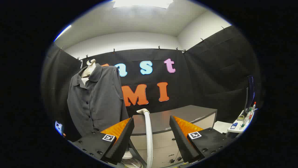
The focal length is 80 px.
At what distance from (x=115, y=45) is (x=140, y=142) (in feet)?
6.785

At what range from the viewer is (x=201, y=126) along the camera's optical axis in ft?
0.944

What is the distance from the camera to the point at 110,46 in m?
1.429

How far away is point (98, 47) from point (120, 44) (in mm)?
608

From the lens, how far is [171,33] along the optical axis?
6.891 ft

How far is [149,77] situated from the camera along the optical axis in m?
1.210

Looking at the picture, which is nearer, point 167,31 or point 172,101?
point 172,101

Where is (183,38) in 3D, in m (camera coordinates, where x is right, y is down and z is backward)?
(1.117, -1.948, -1.951)

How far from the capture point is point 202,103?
1.123m

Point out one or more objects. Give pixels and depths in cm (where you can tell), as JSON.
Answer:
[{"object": "grey shirt", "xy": [96, 100], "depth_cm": 35.6}, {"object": "grey cabinet", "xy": [186, 116], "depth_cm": 40.2}, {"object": "cluttered shelf", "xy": [242, 123]}]

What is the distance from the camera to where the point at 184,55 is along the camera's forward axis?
1.464 m

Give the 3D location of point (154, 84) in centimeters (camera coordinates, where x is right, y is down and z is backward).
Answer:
(4.8, -5.8, -121.2)

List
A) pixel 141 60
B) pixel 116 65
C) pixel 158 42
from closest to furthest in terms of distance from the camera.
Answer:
pixel 116 65 < pixel 141 60 < pixel 158 42

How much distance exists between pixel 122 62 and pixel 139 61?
0.295 metres

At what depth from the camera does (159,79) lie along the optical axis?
1.241 m

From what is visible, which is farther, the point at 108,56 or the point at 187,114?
the point at 108,56

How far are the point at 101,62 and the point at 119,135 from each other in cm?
143.0

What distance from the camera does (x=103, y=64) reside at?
3.549ft
